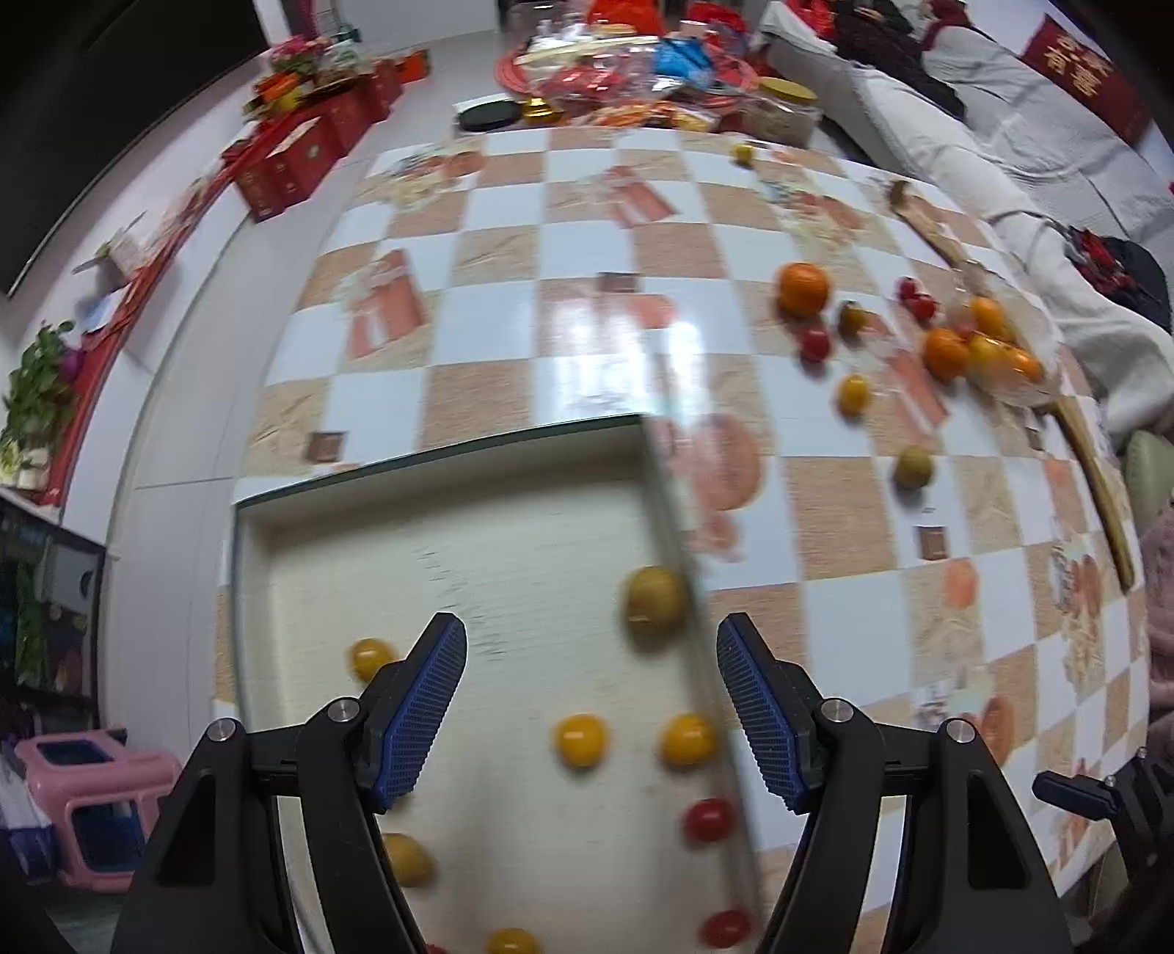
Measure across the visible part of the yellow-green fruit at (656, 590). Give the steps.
Real span ≈ 2.6 cm
Endpoints: (656, 566), (656, 632)
Apparent span = 632 − 566 = 66 px
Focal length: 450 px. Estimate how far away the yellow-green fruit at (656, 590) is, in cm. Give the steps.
Depth = focal length × real span ÷ apparent span = 450 × 2.6 ÷ 66 = 17.7 cm
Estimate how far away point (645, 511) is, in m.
0.209
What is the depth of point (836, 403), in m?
0.232
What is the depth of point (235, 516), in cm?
17.2
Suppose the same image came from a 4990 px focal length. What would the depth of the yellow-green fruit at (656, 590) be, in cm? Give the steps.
Depth = focal length × real span ÷ apparent span = 4990 × 2.6 ÷ 66 = 196.6 cm
